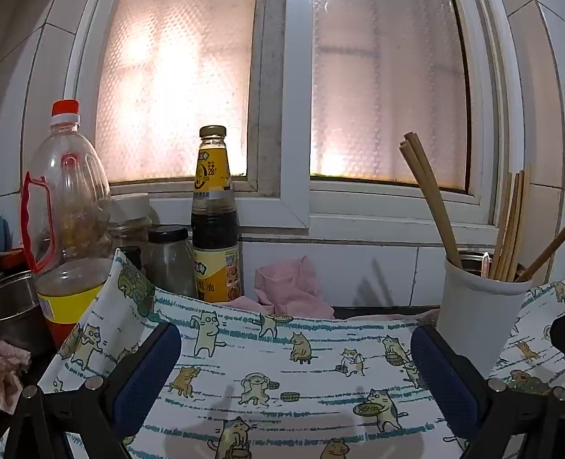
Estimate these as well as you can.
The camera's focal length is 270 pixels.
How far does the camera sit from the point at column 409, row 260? I'd estimate 0.355 metres.
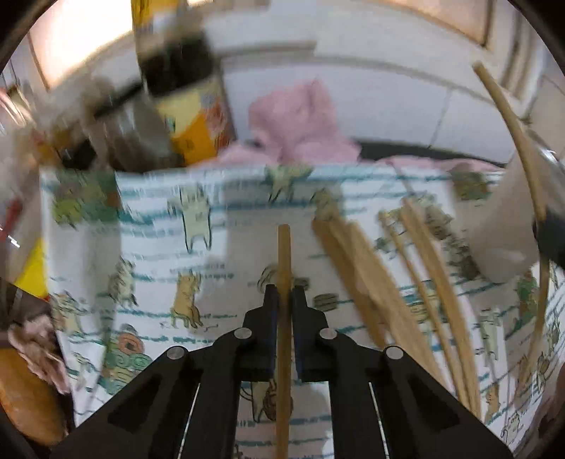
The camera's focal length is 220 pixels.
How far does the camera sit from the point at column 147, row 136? I'd estimate 0.168 metres.
